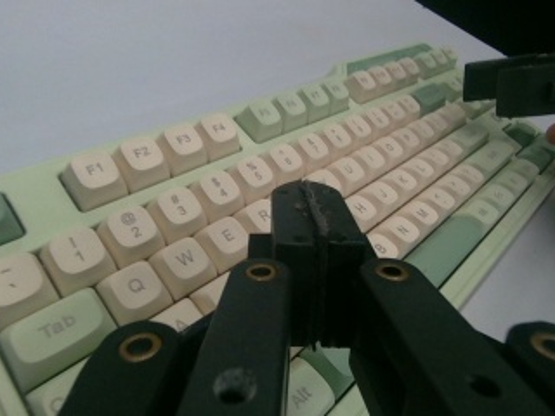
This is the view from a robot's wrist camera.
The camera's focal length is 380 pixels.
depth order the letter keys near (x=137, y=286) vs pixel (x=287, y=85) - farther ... pixel (x=287, y=85)
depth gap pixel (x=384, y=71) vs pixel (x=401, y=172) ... 5 cm
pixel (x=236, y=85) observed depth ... 26 cm
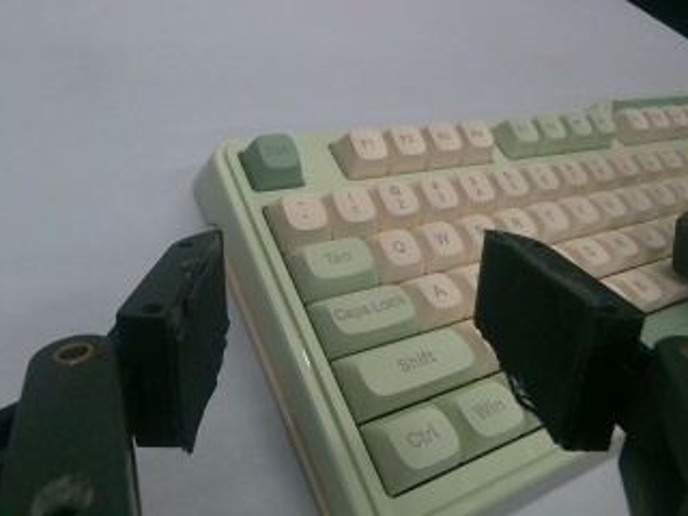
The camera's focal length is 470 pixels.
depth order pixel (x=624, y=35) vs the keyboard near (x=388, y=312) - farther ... pixel (x=624, y=35)
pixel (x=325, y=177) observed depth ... 17 cm
